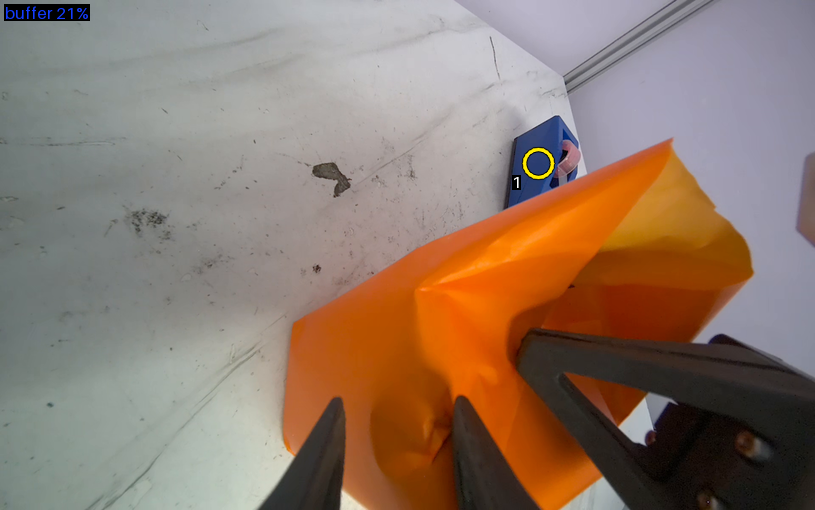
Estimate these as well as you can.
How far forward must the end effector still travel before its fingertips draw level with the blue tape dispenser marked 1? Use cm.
Around 31 cm forward.
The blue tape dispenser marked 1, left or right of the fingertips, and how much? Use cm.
18 cm to the right to line up with the blue tape dispenser marked 1.
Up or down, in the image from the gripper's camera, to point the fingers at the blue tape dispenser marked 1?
Up, in the image.
